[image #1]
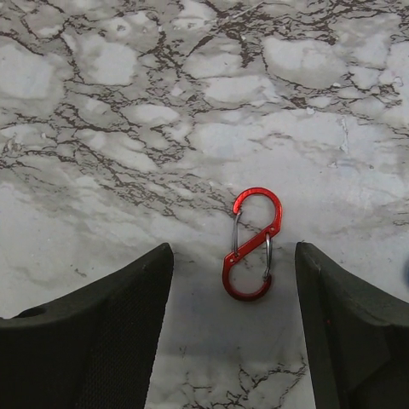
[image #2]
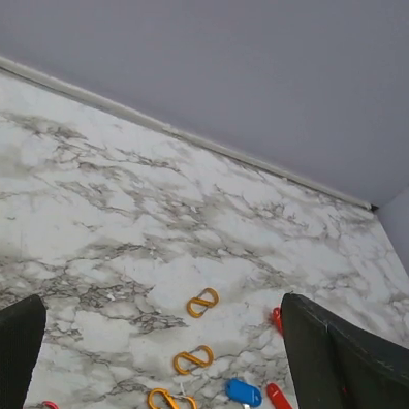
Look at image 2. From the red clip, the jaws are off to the right as seen in the photo.
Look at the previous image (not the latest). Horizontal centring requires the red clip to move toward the left.
